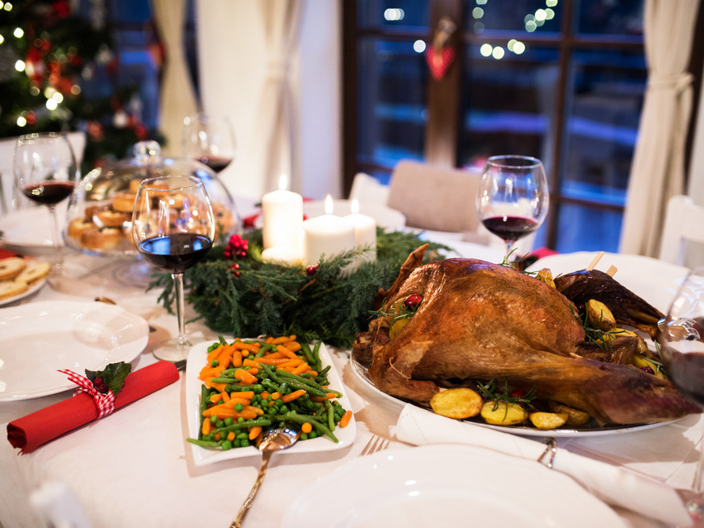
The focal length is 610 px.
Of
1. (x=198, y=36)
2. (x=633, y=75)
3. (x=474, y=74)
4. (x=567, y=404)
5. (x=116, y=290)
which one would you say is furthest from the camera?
(x=198, y=36)

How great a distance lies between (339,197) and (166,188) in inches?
133

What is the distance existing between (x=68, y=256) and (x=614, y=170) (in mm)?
2815

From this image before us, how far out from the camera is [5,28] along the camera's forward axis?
11.0 feet

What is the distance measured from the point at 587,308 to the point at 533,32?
2735mm

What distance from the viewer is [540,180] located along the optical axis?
1290 millimetres

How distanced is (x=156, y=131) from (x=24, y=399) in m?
3.81

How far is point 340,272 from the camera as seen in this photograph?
124 centimetres

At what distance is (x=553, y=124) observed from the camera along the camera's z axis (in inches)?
134

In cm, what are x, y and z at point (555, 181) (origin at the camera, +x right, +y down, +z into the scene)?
(117, -47, 347)

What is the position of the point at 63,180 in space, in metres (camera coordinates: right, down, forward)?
(-0.75, -0.22, 1.59)

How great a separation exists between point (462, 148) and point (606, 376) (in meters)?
3.18

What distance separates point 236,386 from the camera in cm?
96

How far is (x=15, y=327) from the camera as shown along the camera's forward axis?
1251 mm

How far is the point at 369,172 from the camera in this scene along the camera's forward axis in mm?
4408

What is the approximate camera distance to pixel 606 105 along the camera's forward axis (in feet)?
10.7

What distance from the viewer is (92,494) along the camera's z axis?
0.86 meters

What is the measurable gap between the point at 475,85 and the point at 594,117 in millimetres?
755

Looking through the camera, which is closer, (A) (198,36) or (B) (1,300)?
(B) (1,300)

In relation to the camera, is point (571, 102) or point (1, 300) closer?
point (1, 300)

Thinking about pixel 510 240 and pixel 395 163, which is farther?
pixel 395 163

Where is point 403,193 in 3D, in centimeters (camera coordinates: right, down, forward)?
(21, -29, 247)

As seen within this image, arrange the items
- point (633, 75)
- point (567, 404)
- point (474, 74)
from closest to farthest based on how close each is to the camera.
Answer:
point (567, 404), point (633, 75), point (474, 74)
